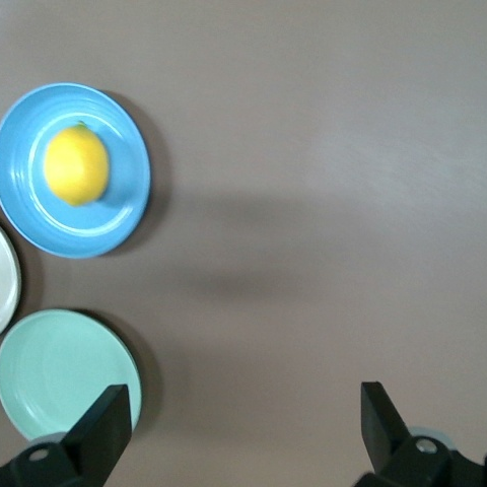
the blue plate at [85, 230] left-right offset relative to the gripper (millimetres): left by 212
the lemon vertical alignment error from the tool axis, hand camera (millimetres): up by 113
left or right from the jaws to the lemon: left
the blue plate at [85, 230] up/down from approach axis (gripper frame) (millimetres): up by 41
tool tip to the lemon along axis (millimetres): 265
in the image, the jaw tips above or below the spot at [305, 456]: above
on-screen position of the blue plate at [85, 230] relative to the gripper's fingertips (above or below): above
